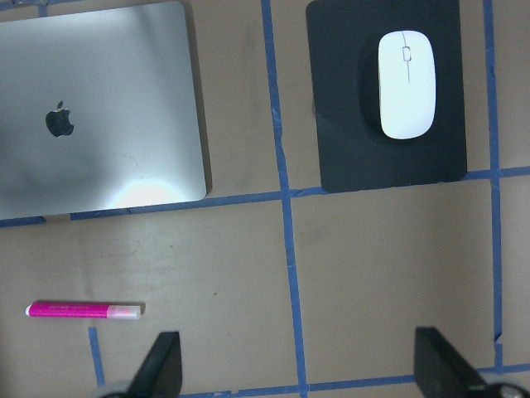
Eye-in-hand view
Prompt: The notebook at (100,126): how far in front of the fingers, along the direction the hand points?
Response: 0.278 meters forward.

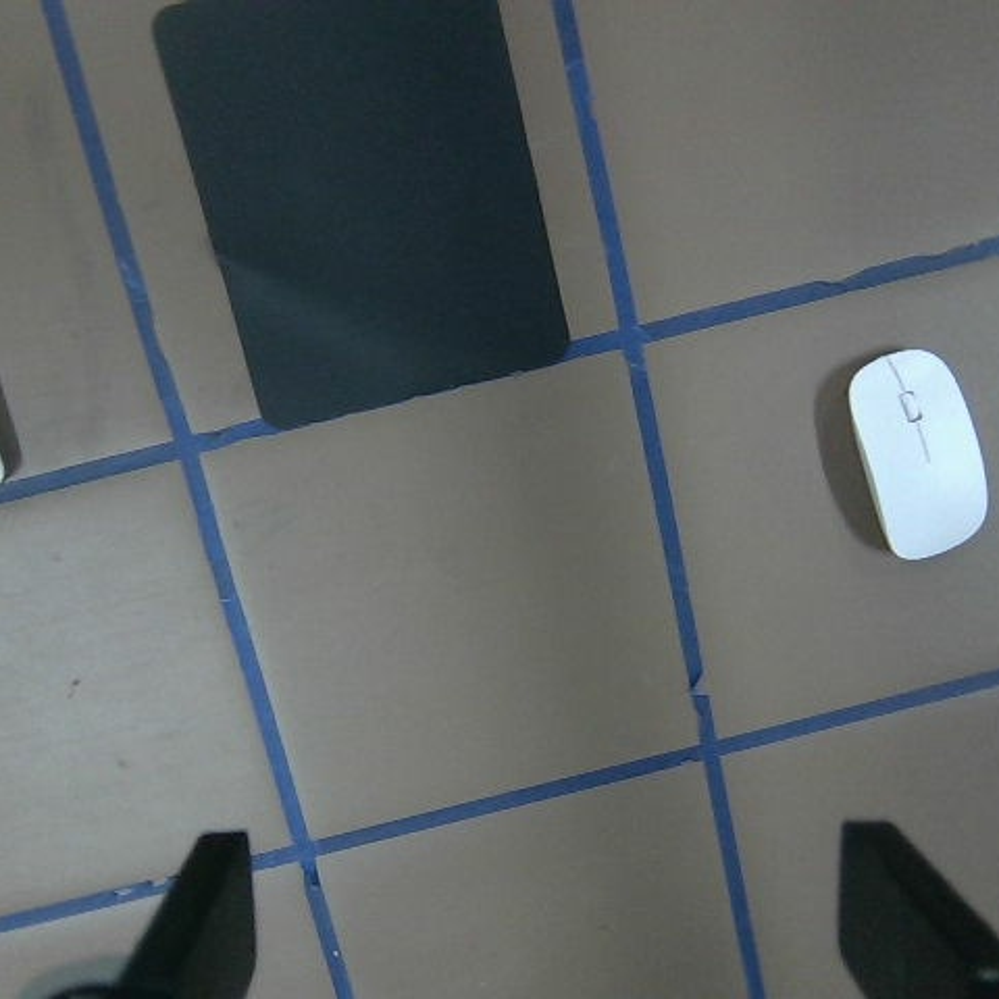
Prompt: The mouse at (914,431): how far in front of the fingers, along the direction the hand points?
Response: 0.351 meters forward.

